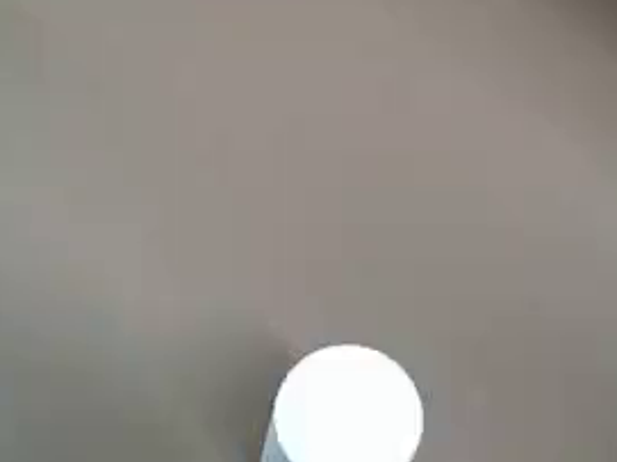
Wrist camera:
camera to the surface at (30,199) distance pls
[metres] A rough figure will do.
Approximately 0.57 metres.

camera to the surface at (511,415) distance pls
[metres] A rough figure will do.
Approximately 0.54 metres.

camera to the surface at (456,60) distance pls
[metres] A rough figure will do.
Approximately 0.66 metres.

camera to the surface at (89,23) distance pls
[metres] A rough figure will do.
Approximately 0.64 metres.

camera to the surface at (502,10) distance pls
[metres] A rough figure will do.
Approximately 0.68 metres.

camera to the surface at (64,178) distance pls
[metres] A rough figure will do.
Approximately 0.58 metres.

